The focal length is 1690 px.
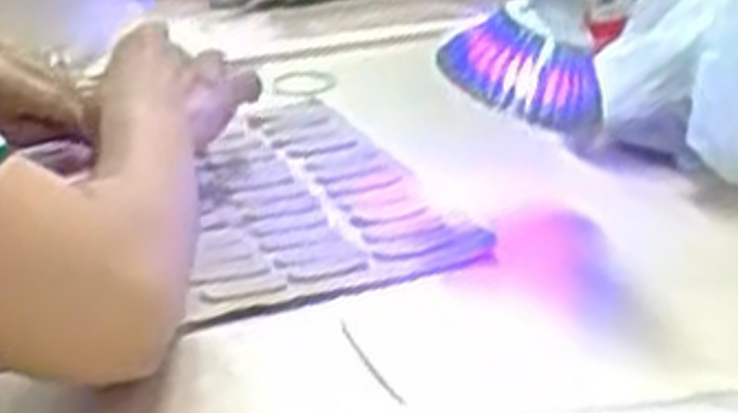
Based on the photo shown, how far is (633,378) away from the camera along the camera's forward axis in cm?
71.2

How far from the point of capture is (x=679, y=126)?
3.013 ft

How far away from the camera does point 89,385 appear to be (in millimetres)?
719

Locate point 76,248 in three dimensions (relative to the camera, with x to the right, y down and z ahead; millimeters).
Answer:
(-119, 17, 683)

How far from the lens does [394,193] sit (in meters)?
0.89

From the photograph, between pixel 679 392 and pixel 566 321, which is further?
pixel 566 321

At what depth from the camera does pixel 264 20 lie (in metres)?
1.17

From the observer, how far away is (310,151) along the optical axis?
0.95 metres

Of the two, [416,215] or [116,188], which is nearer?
[116,188]

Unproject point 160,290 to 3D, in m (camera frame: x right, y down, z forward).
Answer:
(-0.087, 0.035, 0.702)

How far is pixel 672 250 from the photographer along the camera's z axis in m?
0.84

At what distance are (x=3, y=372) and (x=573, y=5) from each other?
31.8cm

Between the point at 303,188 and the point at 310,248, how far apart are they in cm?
7.1

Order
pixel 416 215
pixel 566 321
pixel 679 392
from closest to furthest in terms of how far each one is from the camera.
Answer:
1. pixel 679 392
2. pixel 566 321
3. pixel 416 215

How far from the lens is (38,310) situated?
691mm

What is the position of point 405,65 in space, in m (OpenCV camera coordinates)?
(0.023, -0.089, 1.080)

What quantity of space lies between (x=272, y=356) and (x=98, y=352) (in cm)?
8.6

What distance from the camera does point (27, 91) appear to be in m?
0.94

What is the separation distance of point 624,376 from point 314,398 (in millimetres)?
130

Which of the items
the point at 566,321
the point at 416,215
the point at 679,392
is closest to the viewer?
the point at 679,392

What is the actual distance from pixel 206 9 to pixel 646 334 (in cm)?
51.8

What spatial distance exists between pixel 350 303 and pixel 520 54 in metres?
0.14
